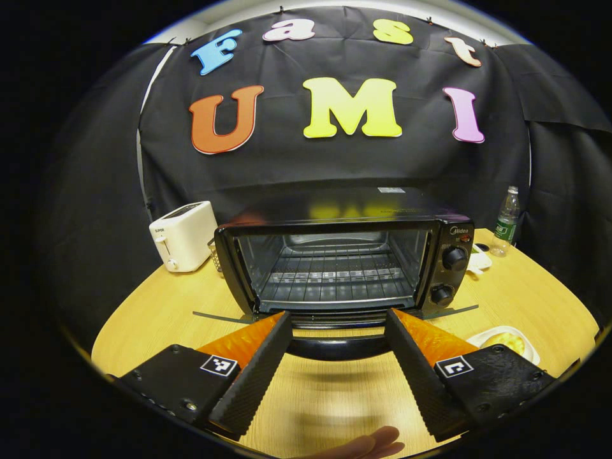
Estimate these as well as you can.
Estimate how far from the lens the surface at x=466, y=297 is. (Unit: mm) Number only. 255
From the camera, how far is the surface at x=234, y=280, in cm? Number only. 25.6
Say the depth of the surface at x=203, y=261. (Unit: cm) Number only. 48.9
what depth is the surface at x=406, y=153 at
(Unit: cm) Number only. 54.5
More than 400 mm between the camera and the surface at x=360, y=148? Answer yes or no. Yes
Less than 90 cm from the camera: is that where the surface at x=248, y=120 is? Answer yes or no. Yes
